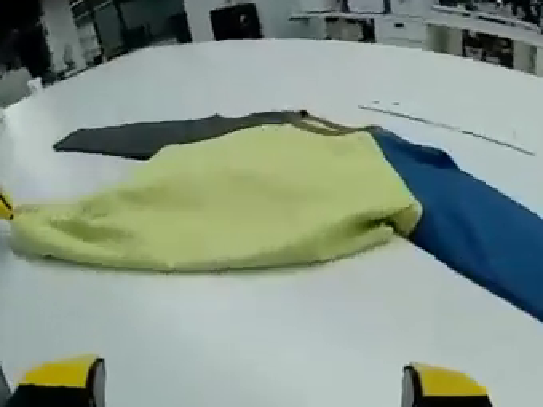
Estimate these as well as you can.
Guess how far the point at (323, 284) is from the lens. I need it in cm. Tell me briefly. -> The point at (323, 284) is at a depth of 23.6cm.
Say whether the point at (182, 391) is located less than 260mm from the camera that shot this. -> Yes.
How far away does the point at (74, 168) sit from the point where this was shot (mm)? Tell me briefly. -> The range from the camera to the point at (74, 168) is 465mm.
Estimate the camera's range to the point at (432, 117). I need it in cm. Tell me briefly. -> In camera coordinates, the point at (432, 117) has a depth of 46.4cm.
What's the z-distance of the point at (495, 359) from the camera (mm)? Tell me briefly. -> Along the camera's viewing axis, the point at (495, 359) is 162mm out.
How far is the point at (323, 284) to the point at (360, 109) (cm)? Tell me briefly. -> Measured in 3D, the distance from the point at (323, 284) to the point at (360, 109) is 35.7cm.
